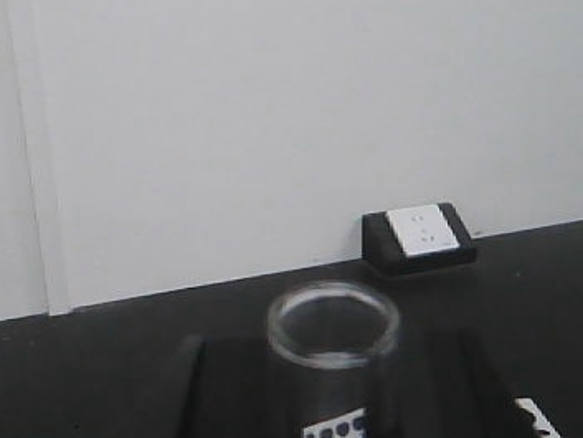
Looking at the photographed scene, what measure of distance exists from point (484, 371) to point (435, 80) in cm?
108.7

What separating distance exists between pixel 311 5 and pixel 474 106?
0.983ft

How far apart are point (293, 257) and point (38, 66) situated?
0.425 meters

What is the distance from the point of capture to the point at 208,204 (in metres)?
1.093

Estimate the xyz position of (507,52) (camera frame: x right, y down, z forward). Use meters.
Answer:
(0.318, -0.245, 1.181)

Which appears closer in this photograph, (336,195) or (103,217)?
(103,217)

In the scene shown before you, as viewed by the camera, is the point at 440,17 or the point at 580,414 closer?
the point at 580,414

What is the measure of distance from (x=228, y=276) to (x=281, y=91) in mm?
266

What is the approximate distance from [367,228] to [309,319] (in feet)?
3.527

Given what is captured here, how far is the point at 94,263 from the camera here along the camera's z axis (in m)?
1.065

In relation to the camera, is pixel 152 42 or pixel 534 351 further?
pixel 152 42

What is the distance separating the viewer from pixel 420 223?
1.173 m

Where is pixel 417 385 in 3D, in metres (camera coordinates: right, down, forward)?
(0.015, 0.020, 0.100)

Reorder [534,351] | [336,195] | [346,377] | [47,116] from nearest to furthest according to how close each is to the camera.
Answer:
[346,377]
[534,351]
[47,116]
[336,195]

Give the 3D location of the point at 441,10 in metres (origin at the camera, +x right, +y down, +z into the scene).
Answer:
(0.210, -0.291, 1.125)

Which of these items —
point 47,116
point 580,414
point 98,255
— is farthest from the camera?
point 98,255

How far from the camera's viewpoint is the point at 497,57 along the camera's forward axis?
1.178m

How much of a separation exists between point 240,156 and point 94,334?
11.52 inches

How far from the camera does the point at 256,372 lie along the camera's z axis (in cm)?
10.6

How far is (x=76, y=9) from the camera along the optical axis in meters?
0.965

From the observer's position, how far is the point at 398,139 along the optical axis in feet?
3.814

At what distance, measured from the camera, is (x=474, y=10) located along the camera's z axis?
1.142 m

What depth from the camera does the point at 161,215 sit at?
3.531 ft
